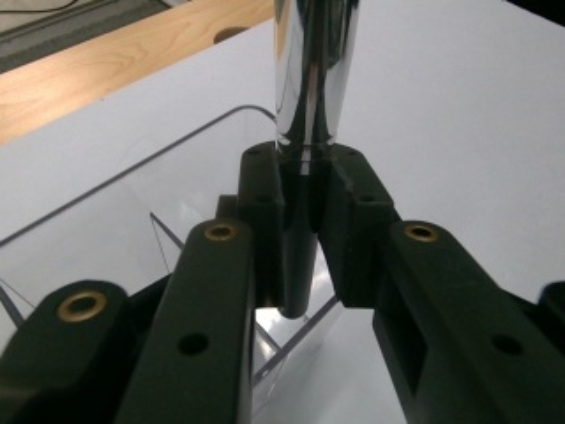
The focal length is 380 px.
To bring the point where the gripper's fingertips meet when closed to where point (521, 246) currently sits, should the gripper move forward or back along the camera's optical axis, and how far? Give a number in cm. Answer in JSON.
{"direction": "forward", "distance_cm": 11.7}

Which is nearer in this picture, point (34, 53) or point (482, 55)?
point (482, 55)

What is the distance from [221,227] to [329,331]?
12.0 centimetres

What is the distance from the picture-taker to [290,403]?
0.541 feet

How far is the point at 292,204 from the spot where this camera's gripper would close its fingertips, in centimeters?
0.3

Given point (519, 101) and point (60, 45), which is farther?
point (60, 45)

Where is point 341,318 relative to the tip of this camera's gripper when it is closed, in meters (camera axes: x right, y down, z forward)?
(0.026, 0.057, 0.081)

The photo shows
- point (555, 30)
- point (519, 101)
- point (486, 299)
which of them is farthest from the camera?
point (555, 30)

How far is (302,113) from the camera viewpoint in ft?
0.315

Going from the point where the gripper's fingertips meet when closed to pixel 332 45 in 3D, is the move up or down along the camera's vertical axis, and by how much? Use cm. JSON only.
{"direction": "up", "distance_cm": 3.2}

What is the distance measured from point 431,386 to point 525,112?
0.308 m

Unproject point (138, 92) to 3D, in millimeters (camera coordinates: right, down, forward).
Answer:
(-102, -85, 270)

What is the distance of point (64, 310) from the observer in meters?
0.061

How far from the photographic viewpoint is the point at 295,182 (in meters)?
0.107

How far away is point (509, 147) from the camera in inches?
10.76

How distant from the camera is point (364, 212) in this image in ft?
0.281

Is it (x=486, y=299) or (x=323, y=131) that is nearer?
(x=486, y=299)

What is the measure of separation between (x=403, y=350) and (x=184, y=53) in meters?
0.321

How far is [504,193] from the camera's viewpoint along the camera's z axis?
0.812 feet

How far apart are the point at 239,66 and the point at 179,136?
8.7cm

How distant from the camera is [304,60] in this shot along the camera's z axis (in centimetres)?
8.7

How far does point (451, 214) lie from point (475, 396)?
201 millimetres

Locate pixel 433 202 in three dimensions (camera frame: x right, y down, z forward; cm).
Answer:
(9.3, -0.6, 23.8)

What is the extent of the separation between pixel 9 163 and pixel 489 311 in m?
0.258

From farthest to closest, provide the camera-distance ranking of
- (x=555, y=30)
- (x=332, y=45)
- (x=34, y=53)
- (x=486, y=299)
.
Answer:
(x=34, y=53)
(x=555, y=30)
(x=332, y=45)
(x=486, y=299)

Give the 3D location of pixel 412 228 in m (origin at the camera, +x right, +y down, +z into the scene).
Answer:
(0.028, 0.004, 0.082)

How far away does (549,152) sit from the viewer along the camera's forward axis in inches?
10.79
